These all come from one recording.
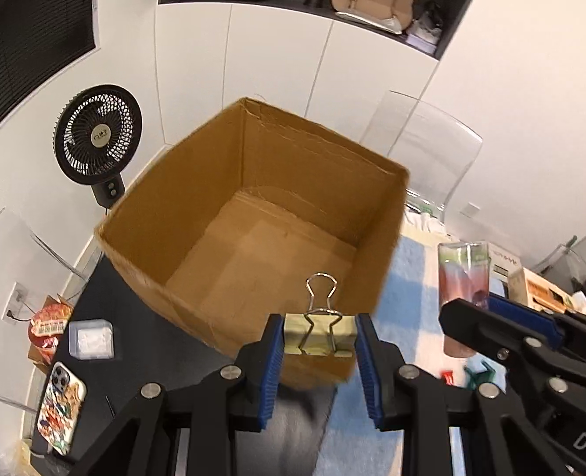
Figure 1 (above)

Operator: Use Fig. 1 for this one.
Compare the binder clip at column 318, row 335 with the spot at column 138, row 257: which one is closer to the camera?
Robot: the binder clip at column 318, row 335
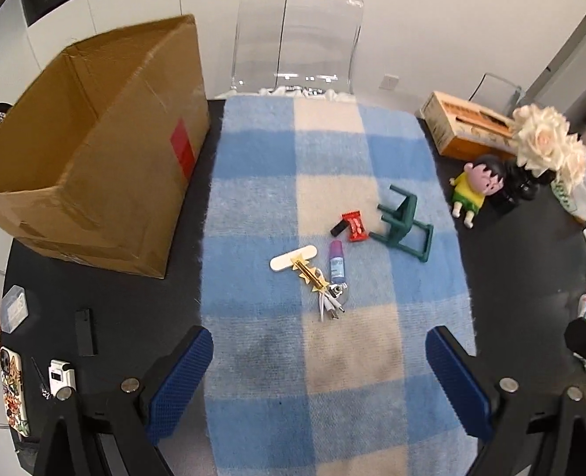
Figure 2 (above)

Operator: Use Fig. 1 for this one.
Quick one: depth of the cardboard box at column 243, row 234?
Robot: roughly 0.470 meters
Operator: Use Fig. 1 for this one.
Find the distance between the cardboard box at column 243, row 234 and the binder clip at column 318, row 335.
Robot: roughly 0.377 meters
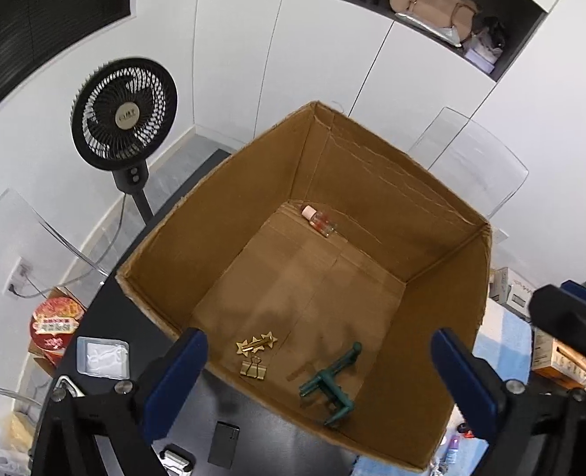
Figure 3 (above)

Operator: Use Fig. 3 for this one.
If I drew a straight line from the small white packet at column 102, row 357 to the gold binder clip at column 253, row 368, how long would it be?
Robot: roughly 0.230 meters
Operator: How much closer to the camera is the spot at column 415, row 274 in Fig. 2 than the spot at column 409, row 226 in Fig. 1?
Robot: 0.584 meters
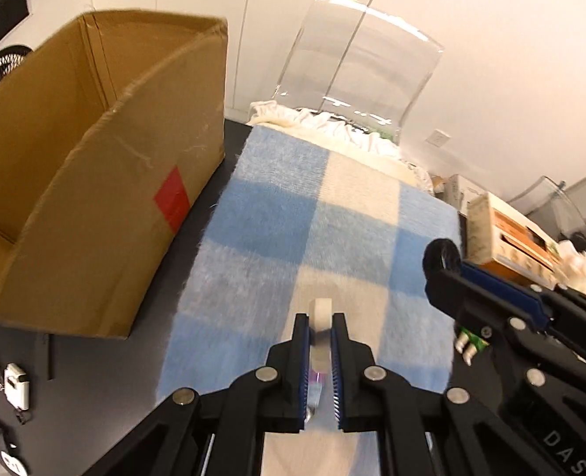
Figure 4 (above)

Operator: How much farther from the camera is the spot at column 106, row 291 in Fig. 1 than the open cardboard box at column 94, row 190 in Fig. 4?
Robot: 0.244 meters
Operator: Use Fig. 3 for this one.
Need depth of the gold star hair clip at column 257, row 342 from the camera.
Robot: roughly 0.339 meters
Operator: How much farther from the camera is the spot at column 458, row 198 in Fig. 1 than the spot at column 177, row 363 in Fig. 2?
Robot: 1.108 meters
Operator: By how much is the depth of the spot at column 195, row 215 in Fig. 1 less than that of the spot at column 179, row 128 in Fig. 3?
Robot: 0.951 meters
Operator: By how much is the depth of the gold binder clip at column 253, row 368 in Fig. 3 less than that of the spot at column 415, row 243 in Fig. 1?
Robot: 0.219 meters
